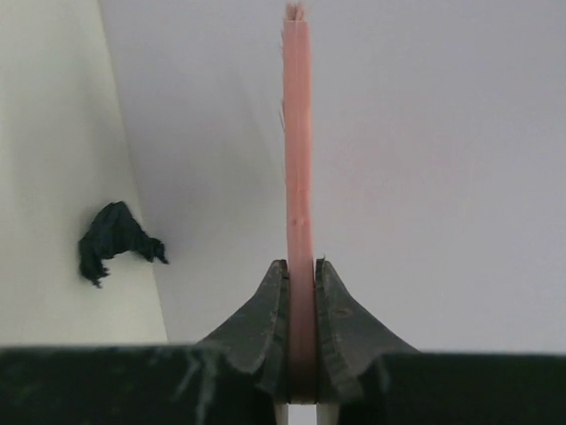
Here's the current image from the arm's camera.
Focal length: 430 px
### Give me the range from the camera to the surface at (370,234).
Roughly 33.2 cm

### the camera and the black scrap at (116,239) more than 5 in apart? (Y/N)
Y

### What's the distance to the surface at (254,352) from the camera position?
Roughly 7.4 cm

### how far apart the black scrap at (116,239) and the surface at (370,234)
Roughly 18.6 cm

